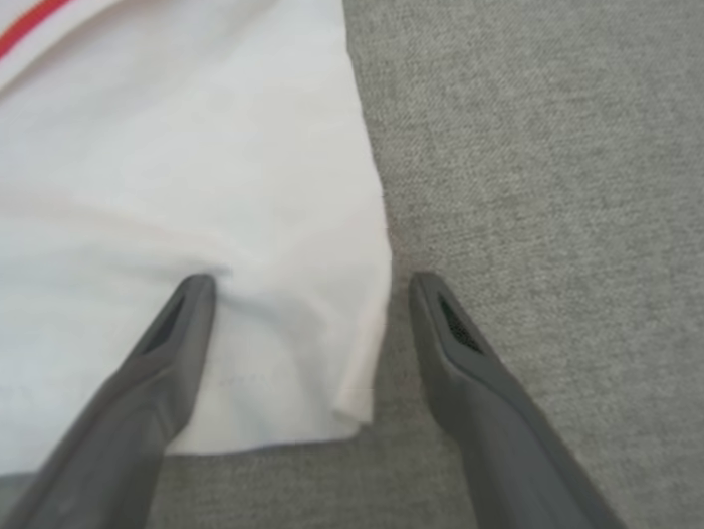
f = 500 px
What distance separates the white sleeve at pixel (86, 205) from the camera? 101 mm
How far from the camera would you say the spot at pixel (448, 250) is? 103 mm
Can you tell how far the spot at pixel (327, 46) is from the camera? 114 mm
From where this photo was taken, how far away is the spot at pixel (335, 394)? 91 mm
